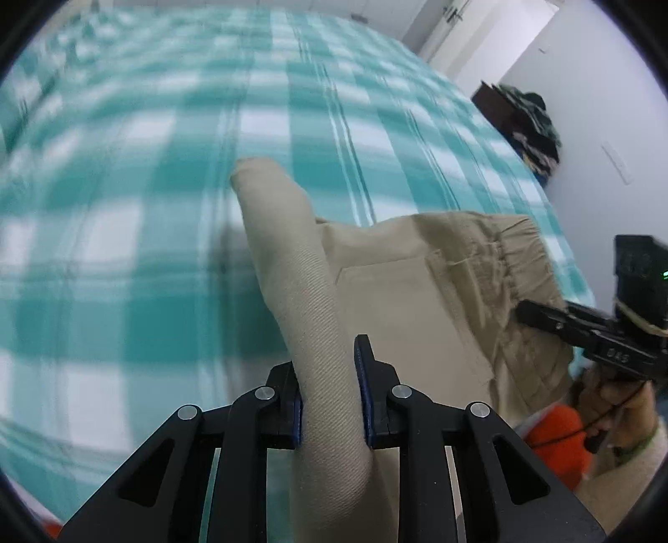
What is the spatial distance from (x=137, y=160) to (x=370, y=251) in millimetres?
326

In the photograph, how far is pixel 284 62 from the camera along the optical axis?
46.8cm

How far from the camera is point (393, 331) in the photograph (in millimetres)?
207

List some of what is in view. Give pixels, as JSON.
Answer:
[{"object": "pants", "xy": [418, 293]}]

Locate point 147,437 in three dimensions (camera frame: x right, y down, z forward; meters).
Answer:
(-0.151, 0.133, 0.140)

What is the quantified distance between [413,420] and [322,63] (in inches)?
29.97

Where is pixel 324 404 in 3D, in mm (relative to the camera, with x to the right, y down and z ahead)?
(-2, 39, 72)

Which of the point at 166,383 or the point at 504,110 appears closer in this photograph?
the point at 166,383

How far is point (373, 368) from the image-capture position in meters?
0.090

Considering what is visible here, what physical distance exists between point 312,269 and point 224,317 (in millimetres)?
147

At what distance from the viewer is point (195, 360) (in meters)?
0.187

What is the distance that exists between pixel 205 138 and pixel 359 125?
0.861ft

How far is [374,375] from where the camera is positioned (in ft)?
0.283

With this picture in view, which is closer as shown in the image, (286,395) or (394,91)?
(286,395)

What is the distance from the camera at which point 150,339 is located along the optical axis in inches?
7.14

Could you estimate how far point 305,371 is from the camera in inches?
3.16

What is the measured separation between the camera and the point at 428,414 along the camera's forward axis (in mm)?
64

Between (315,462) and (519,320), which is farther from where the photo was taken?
(519,320)
